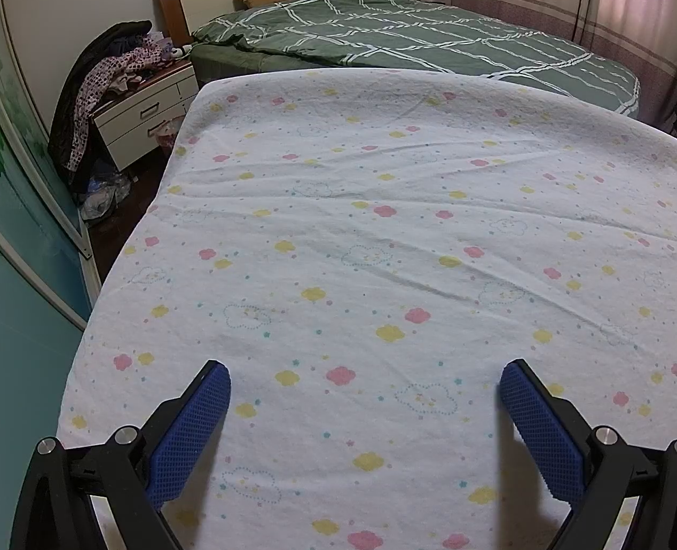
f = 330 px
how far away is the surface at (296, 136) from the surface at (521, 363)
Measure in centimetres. The distance of the surface at (521, 363) from the surface at (296, 136) is about 19 centimetres.
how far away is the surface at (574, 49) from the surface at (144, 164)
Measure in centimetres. The distance of the surface at (144, 164) from the surface at (574, 49) is about 250 centimetres.
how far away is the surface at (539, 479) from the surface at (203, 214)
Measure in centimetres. The distance of the surface at (203, 214) from the surface at (539, 479) is about 20 centimetres.
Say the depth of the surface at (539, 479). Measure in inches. The surface at (539, 479) appears at a camera distance of 3 inches.
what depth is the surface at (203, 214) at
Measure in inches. The camera sees the surface at (203, 214) at a depth of 7 inches.
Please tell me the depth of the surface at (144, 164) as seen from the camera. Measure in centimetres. From the lens, the surface at (144, 164) is about 151 centimetres away.
